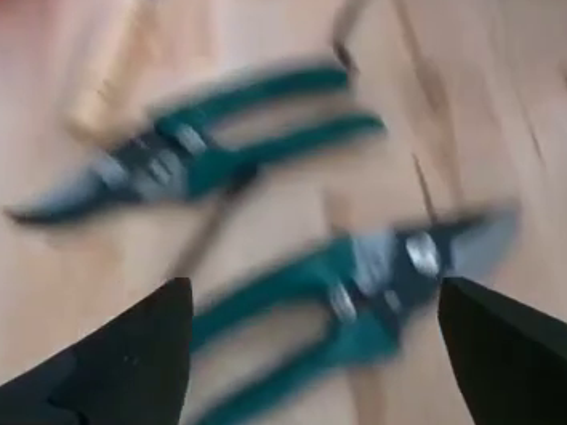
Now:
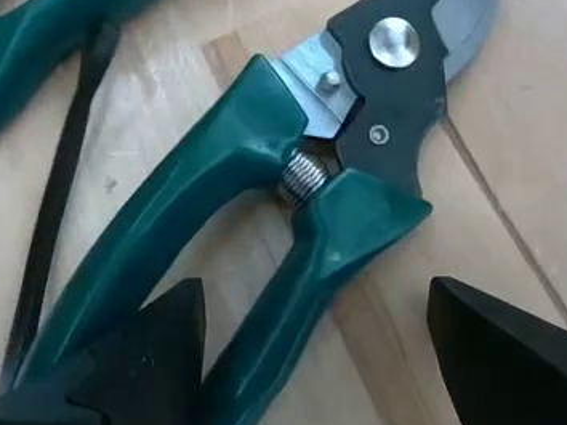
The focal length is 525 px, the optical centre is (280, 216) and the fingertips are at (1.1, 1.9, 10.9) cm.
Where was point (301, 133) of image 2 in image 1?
[351, 278]
